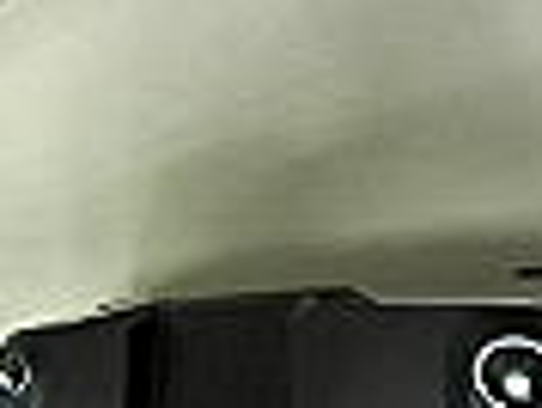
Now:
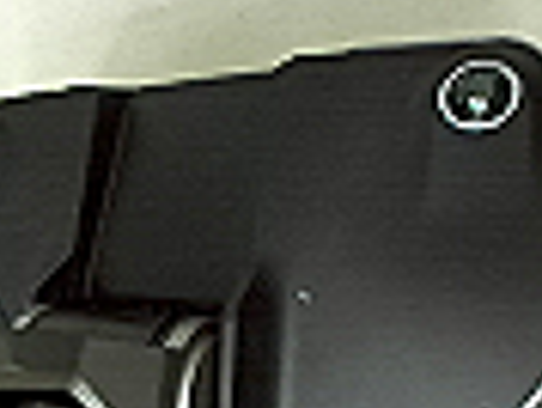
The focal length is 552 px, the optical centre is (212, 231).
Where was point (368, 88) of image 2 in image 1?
[396, 355]
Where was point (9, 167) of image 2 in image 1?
[51, 400]
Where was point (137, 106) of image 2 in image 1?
[168, 329]
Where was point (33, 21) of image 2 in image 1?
[73, 194]
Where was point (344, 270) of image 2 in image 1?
out of view
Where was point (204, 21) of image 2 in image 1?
[232, 190]
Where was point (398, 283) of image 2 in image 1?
out of view
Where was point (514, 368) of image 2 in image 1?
out of view
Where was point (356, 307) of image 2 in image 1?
out of view
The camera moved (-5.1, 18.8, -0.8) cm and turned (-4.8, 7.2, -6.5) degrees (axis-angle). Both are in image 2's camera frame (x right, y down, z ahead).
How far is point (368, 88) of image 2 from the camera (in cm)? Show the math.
Match in image 1: (396, 355)
Lens distortion: small
Without the rotation = (396, 355) rotated by (4.8, -7.2, 6.5) degrees = (308, 319)
Disparity in y = 319 - 88 = 231 px
Pixels from centre = 319 - 231 = 88 px
Depth = (focal length * move down - pixels from centre * move ahead) / disparity = (552 * 18.8 - 88 * (-0.8)) / 231 = (10377.6 - (-70.4)) / 231 = 10448 / 231 = 45.2 cm
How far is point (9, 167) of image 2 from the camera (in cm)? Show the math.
Match in image 1: (51, 400)
Lens distortion: small
Without the rotation = (51, 400) rotated by (4.8, -7.2, 6.5) degrees = (-39, 334)
Disparity in y = 334 - 167 = 167 px
Pixels from centre = 334 - 231 = 103 px
Depth = (focal length * move down - pixels from centre * move ahead) / disparity = (552 * 18.8 - 103 * (-0.8)) / 167 = (10377.6 - (-82.4)) / 167 = 10460 / 167 = 62.6 cm
